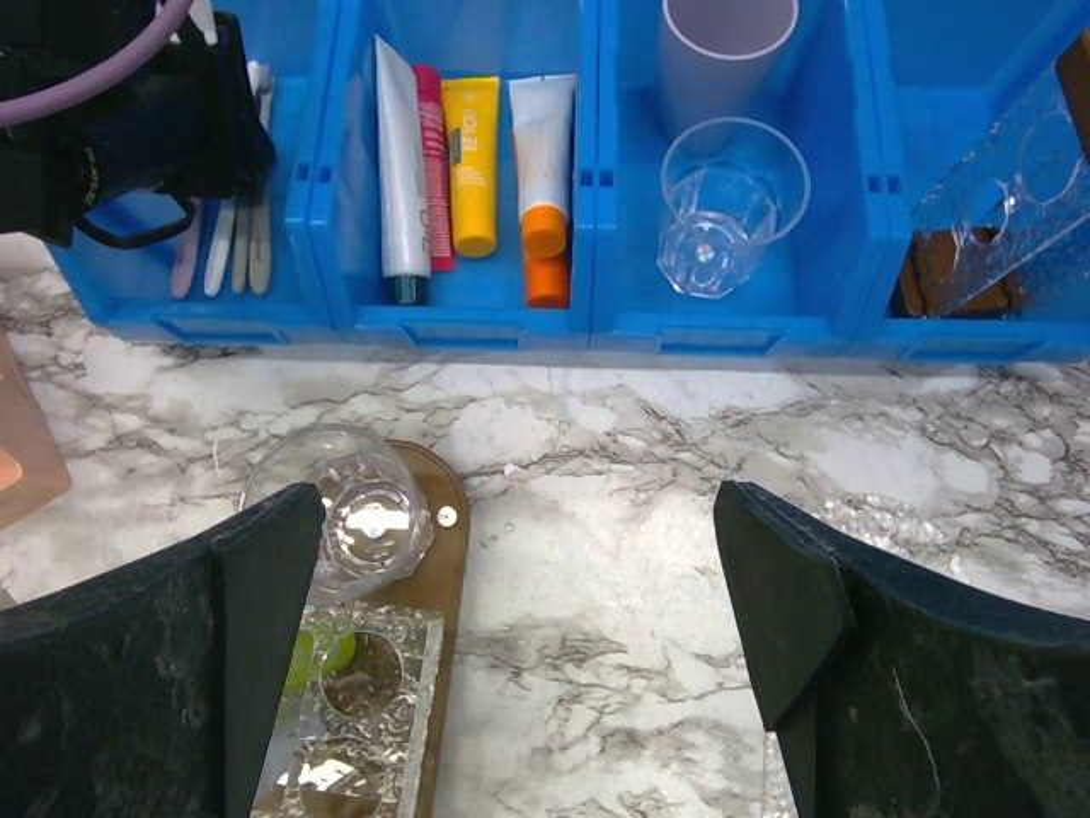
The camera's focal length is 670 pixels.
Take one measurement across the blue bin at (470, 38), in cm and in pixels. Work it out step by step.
Actual size ~ 15.0 cm
Edges: (318, 172), (593, 176)
Size in the image = sqrt((593 - 318)**2 + (176 - 172)**2) = 275 px
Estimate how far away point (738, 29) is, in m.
0.42
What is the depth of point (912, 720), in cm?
7.3
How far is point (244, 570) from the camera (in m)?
0.11
